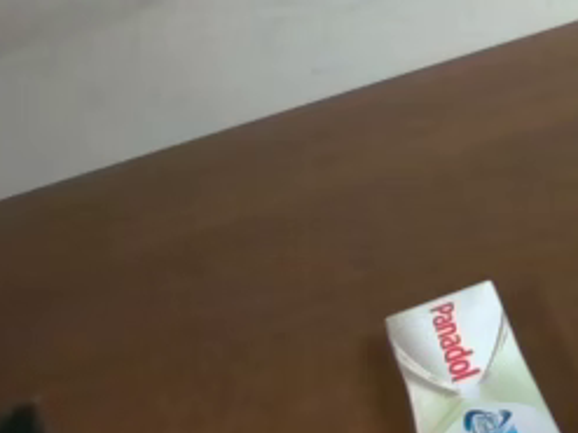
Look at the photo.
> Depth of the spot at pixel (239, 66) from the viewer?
I'd estimate 62.5 centimetres.
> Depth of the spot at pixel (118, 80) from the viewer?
I'd estimate 63.8 centimetres.
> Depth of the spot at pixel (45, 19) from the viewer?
I'd estimate 61.6 centimetres.
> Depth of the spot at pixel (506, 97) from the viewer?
I'd estimate 52.0 centimetres.
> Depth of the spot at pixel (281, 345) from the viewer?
I'd estimate 39.9 centimetres.
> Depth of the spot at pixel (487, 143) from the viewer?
I'd estimate 48.0 centimetres.
